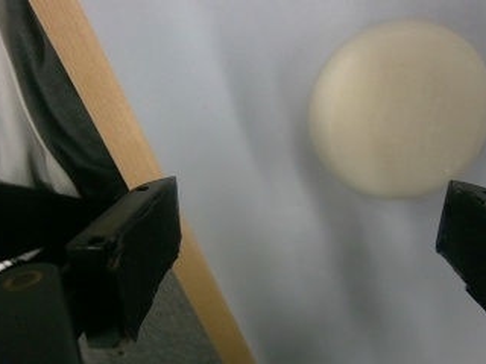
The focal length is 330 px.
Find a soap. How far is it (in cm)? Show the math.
Location: (400, 108)
Opposite edges: (337, 173), (468, 42)
Apparent size = √((468 − 337)² + (173 − 42)²) = 185 px
Real size ≈ 6.2 cm
Distance from the camera = focal length × real size / apparent size = 330 × 6.2 / 185 = 11.1 cm
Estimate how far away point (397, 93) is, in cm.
11.3
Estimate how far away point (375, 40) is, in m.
0.112
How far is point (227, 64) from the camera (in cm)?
15.0
